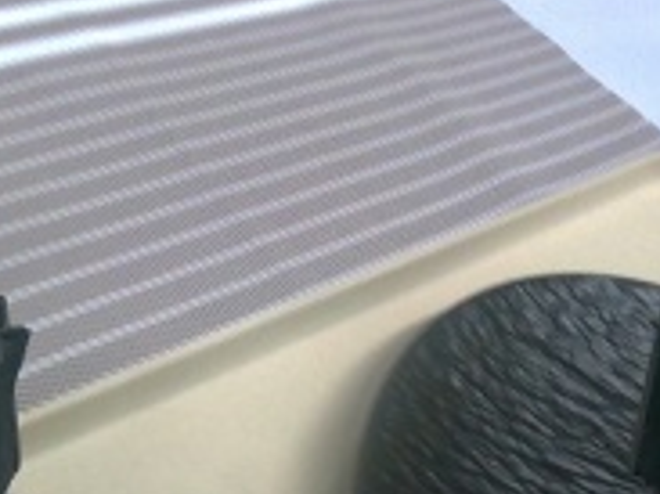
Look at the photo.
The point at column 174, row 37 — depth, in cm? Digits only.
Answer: 33.5
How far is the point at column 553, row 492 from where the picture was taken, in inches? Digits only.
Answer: 8.3
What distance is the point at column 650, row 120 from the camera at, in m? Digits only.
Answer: 0.402
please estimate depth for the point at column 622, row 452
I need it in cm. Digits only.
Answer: 22.7
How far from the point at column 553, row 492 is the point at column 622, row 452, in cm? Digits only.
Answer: 2.8
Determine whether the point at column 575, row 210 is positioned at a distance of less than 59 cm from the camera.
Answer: yes
